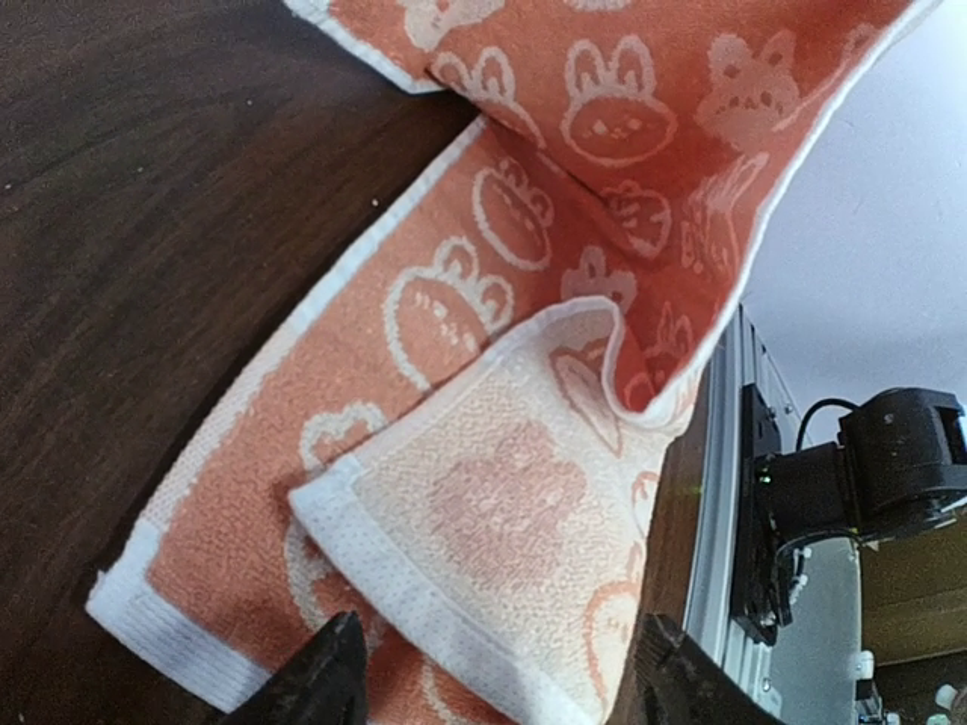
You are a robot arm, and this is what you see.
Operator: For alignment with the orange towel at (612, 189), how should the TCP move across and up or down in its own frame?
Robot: 0.051 metres right / 0.075 metres up
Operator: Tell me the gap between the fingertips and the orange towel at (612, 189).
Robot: 0.197 metres
